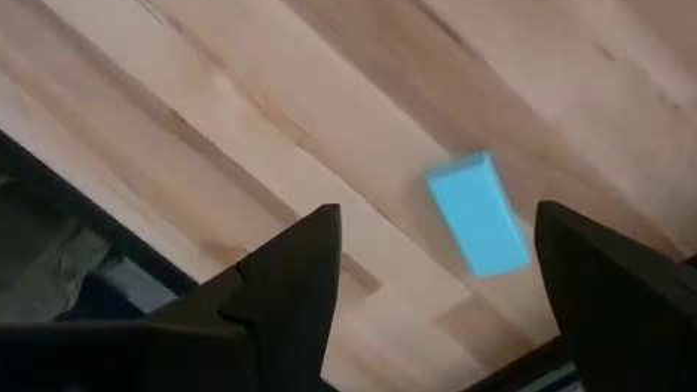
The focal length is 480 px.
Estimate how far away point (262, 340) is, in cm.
6.1
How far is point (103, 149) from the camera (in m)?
0.27
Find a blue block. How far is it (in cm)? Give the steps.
Location: (467, 189)
Edge pixels: (451, 229), (510, 205)
Apparent size = sqrt((510 - 451)^2 + (229 - 205)^2) = 64 px
Actual size: about 3.1 cm
Distance = focal length * actual size / apparent size = 480 * 3.1 / 64 = 23.2 cm
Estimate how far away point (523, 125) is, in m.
0.23
